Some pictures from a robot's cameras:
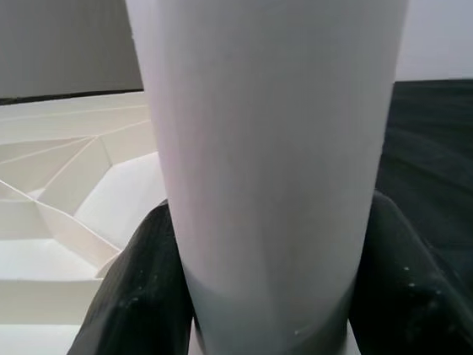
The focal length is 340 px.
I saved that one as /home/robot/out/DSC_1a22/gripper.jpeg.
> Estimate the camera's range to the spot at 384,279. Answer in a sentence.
From the look of it, the spot at 384,279 is 57mm from the camera.
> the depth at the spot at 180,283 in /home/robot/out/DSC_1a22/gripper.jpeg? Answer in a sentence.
The camera's distance to the spot at 180,283 in /home/robot/out/DSC_1a22/gripper.jpeg comes out to 62mm.
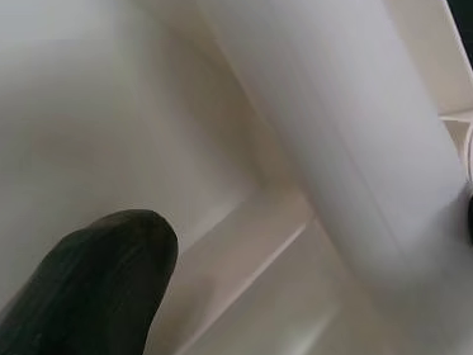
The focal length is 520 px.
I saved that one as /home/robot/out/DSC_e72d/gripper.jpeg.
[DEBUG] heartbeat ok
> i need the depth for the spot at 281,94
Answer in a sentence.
The camera sees the spot at 281,94 at a depth of 84mm.
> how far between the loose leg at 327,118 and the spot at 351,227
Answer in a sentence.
The 3D distance between the loose leg at 327,118 and the spot at 351,227 comes to 20mm.
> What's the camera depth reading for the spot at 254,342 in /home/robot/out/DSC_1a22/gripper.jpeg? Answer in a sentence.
The spot at 254,342 in /home/robot/out/DSC_1a22/gripper.jpeg sits 62mm from the camera.
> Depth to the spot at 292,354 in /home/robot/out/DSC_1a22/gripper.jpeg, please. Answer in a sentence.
The picture puts the spot at 292,354 in /home/robot/out/DSC_1a22/gripper.jpeg at a depth of 63mm.
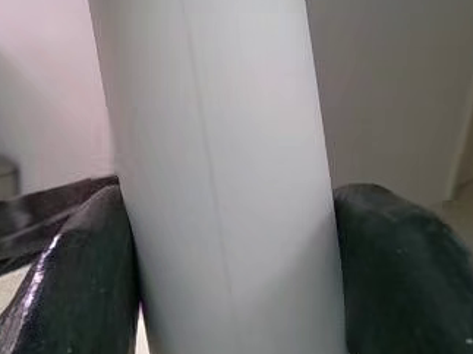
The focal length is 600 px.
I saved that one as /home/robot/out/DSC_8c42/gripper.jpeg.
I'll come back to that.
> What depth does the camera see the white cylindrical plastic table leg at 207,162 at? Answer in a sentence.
The camera is separated from the white cylindrical plastic table leg at 207,162 by 79mm.
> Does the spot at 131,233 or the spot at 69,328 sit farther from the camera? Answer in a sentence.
Between the spot at 131,233 and the spot at 69,328, the object deeper in the scene is the spot at 131,233.
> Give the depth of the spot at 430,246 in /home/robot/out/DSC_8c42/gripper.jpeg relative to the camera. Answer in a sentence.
In camera coordinates, the spot at 430,246 in /home/robot/out/DSC_8c42/gripper.jpeg has a depth of 72mm.
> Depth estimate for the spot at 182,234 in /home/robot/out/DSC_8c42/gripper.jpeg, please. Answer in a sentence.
The distance from the camera to the spot at 182,234 in /home/robot/out/DSC_8c42/gripper.jpeg is 81mm.
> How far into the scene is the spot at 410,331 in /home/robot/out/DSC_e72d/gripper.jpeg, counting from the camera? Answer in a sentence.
Looking through the camera, the spot at 410,331 in /home/robot/out/DSC_e72d/gripper.jpeg is about 92mm away.
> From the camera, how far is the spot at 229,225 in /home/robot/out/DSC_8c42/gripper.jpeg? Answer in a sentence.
Looking through the camera, the spot at 229,225 in /home/robot/out/DSC_8c42/gripper.jpeg is about 79mm away.
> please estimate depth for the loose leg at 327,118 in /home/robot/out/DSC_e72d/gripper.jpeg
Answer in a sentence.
In camera coordinates, the loose leg at 327,118 in /home/robot/out/DSC_e72d/gripper.jpeg has a depth of 83mm.
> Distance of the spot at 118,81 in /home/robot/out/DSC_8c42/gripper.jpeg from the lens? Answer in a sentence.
From the lens, the spot at 118,81 in /home/robot/out/DSC_8c42/gripper.jpeg is about 84mm away.
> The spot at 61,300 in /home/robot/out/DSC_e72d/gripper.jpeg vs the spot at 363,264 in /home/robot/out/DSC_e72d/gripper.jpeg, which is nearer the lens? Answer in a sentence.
From the camera's viewpoint, the closer of the spot at 61,300 in /home/robot/out/DSC_e72d/gripper.jpeg and the spot at 363,264 in /home/robot/out/DSC_e72d/gripper.jpeg is the spot at 61,300 in /home/robot/out/DSC_e72d/gripper.jpeg.
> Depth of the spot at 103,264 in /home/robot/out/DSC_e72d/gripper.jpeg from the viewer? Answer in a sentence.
Seen from the camera, the spot at 103,264 in /home/robot/out/DSC_e72d/gripper.jpeg lies at a depth of 75mm.
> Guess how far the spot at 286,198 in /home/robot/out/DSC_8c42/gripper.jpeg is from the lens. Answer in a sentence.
The camera's distance to the spot at 286,198 in /home/robot/out/DSC_8c42/gripper.jpeg comes out to 81mm.
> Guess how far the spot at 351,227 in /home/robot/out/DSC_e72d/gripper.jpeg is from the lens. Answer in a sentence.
Measured from the camera, the spot at 351,227 in /home/robot/out/DSC_e72d/gripper.jpeg is 89mm away.
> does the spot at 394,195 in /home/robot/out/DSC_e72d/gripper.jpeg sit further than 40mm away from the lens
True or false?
True.
